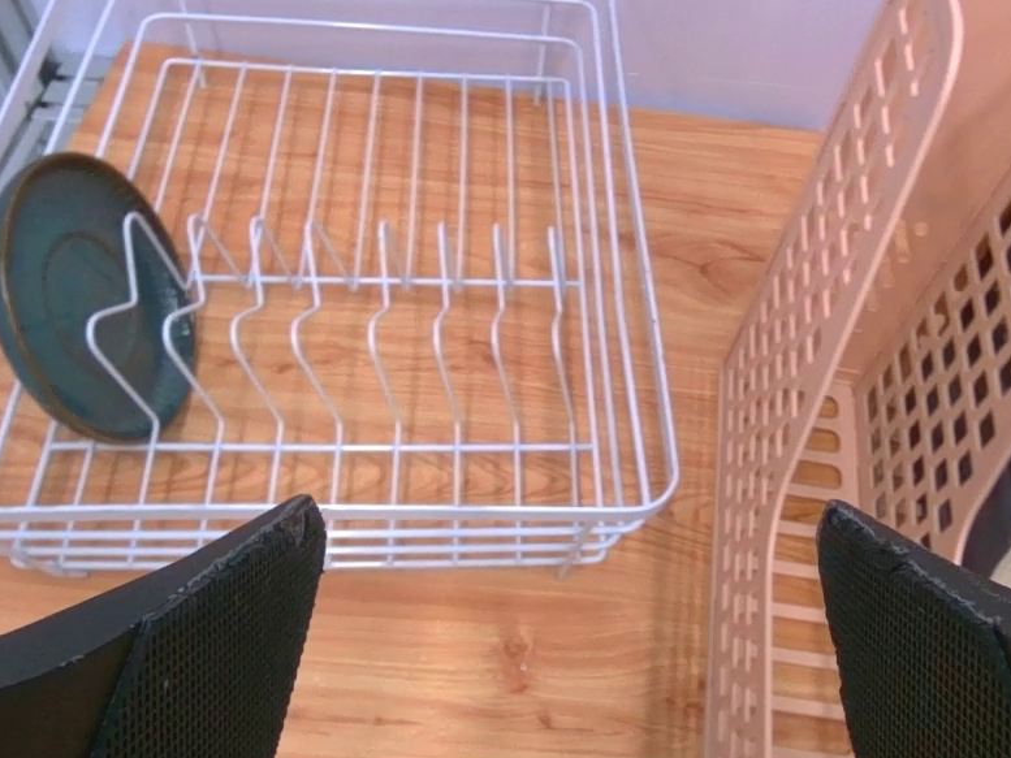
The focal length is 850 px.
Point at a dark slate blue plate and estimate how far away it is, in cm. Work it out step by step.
Position in the image: (56, 258)
Edge pixels: (46, 157), (127, 440)
Apparent size = √((127 - 46)² + (440 - 157)²) = 294 px
True size ≈ 13.4 cm
Distance = focal length × true size / apparent size = 850 × 13.4 / 294 = 38.7 cm
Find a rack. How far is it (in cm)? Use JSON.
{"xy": [357, 117], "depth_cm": 59.1}
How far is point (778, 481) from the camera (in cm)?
35.5
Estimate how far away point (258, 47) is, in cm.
60.6
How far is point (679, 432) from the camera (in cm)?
48.5
